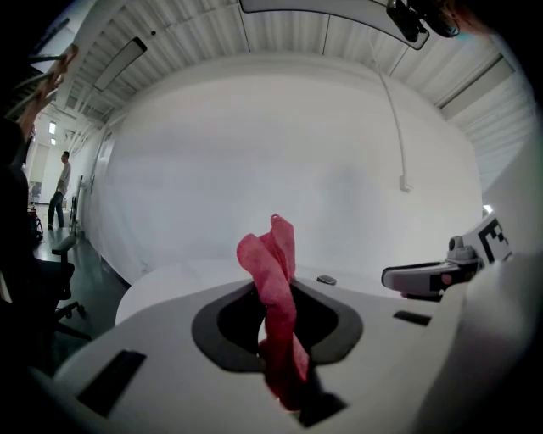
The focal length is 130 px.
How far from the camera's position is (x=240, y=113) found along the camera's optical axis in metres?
0.65

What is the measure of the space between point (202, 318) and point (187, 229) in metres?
0.81

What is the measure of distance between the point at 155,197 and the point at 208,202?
0.49 m

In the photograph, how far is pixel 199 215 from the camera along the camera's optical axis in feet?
2.24

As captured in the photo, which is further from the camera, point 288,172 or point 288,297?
point 288,172

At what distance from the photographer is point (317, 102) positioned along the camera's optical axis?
59.7 cm

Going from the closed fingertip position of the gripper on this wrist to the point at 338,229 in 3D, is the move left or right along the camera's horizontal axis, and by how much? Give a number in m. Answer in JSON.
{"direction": "right", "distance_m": 0.316}

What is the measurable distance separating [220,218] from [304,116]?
74.5 cm

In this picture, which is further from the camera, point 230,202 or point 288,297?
point 230,202

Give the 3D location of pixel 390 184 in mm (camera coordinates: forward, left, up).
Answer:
(556, -662, 183)

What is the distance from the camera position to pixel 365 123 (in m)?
0.57

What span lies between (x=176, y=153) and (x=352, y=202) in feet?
3.74

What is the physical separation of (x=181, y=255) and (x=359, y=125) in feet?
4.45

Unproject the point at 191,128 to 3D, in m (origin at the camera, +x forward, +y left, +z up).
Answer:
(0.701, 0.571, 0.623)

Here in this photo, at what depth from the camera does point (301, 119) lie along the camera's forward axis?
0.61 m

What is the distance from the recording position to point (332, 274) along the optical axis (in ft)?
1.92

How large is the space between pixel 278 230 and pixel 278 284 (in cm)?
4.5

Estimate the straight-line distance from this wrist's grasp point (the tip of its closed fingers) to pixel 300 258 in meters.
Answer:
0.54

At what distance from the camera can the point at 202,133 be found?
68.7 centimetres

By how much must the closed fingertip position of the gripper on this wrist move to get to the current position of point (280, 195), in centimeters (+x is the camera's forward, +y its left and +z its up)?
(51.7, -3.0, 16.0)

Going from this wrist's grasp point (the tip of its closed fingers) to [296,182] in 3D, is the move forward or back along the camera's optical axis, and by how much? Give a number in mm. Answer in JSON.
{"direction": "forward", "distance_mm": 507}

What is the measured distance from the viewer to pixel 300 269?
1.943 feet

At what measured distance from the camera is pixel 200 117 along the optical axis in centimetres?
69.3

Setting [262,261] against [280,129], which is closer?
[262,261]

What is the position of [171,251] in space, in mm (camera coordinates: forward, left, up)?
(710, 674, -231)
